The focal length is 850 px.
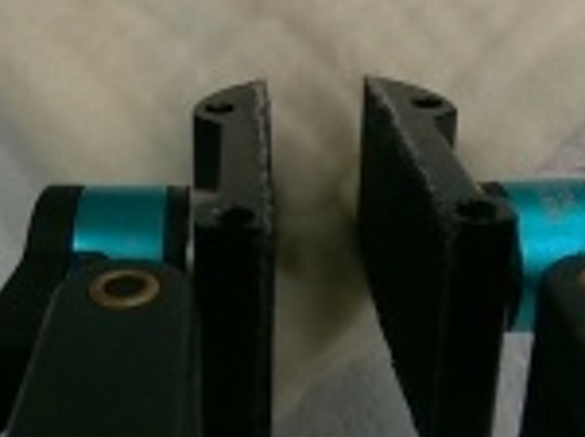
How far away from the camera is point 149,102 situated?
0.109 m

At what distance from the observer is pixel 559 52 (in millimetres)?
114

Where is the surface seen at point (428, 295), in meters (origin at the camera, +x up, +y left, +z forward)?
(-0.007, -0.012, 0.079)

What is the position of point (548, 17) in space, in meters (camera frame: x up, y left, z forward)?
(0.028, -0.035, 0.116)

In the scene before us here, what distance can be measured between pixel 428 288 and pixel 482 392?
10mm

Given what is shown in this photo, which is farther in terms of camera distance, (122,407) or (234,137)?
(234,137)

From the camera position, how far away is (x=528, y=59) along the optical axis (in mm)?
113

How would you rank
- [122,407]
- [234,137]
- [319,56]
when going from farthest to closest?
[319,56], [234,137], [122,407]

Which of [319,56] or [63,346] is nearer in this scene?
[63,346]

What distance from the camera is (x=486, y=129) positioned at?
0.108 meters

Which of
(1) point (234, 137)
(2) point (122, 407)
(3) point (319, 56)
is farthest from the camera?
(3) point (319, 56)

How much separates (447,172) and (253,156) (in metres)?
0.019

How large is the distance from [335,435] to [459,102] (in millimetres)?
45

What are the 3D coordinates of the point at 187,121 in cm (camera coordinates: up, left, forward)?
(1.3, 1.4, 10.8)

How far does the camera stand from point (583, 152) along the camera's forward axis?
0.112 metres

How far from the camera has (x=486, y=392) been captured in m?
0.079

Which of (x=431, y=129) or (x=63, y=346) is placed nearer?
(x=63, y=346)

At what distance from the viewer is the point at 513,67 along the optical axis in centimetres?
11.2

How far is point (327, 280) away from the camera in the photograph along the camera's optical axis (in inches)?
3.95

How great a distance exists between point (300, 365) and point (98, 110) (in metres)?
0.042

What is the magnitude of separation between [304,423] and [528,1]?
0.065 meters

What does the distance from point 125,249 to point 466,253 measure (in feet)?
0.098

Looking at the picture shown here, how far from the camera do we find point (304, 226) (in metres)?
0.102
